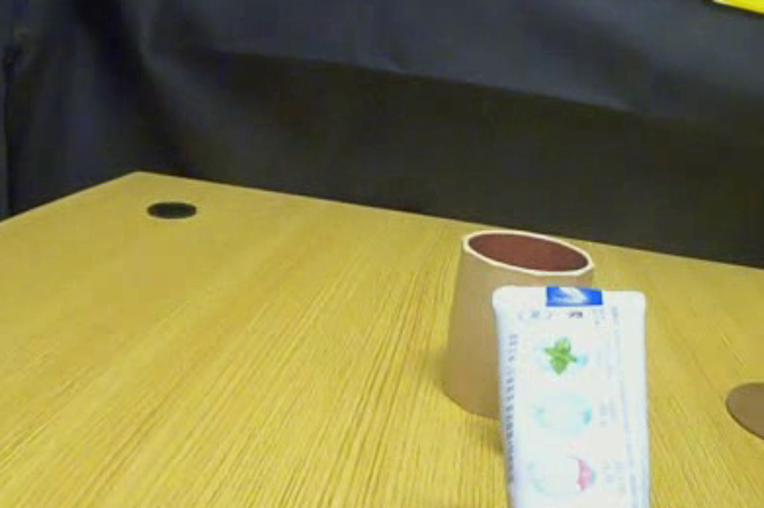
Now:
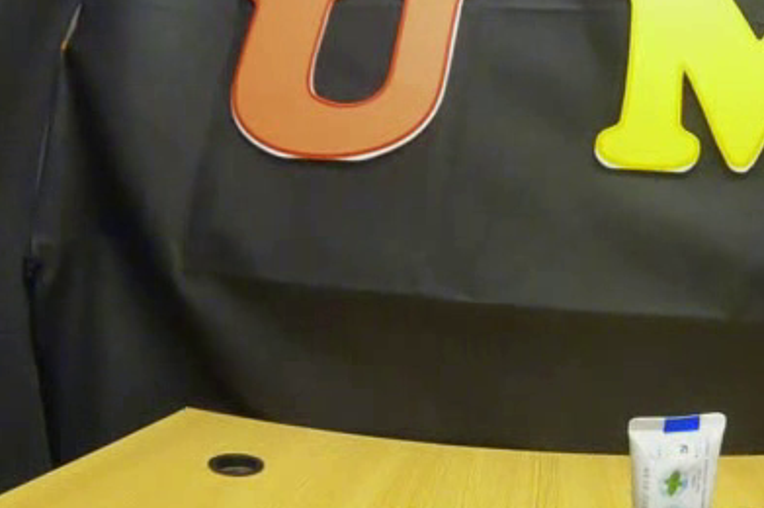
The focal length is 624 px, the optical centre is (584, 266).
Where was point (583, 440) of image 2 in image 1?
[484, 205]
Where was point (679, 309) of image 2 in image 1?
[585, 102]
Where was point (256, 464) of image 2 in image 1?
[190, 209]
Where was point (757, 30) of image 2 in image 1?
out of view
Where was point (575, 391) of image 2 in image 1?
[484, 156]
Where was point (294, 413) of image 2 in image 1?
[230, 169]
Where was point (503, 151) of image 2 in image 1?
out of view
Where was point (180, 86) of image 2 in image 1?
out of view
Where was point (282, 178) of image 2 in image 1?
out of view
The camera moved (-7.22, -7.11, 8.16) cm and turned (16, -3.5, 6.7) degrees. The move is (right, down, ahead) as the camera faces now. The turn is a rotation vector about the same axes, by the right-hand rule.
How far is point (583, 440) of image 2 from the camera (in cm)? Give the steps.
In image 1: (484, 205)
Lens distortion: too large to triangulate
Estimated depth ~ 69.9 cm
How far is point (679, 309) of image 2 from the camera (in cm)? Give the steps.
In image 1: (585, 102)
Lens distortion: too large to triangulate
Estimated depth ~ 68.3 cm
